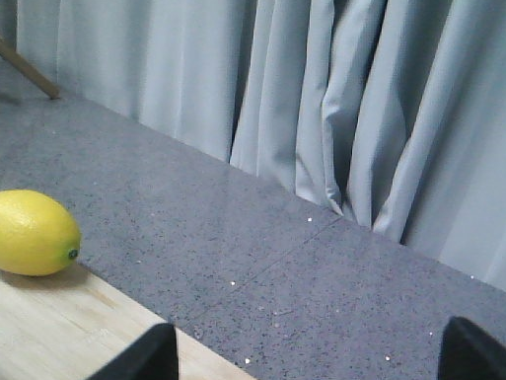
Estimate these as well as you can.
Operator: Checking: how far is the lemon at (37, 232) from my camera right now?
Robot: around 367 millimetres
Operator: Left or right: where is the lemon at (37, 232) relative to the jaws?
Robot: left
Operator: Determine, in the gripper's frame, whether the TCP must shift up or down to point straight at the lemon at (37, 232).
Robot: down
